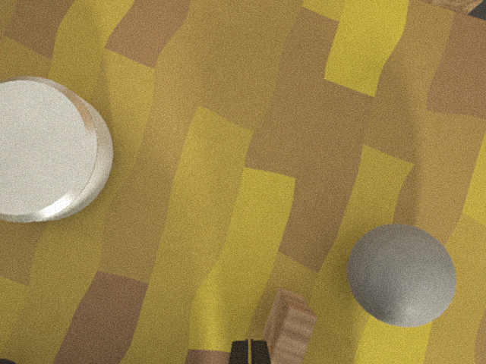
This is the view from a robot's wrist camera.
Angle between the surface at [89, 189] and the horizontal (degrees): 90
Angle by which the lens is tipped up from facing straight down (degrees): 5
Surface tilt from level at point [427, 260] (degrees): 23
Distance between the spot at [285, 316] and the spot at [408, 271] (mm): 65
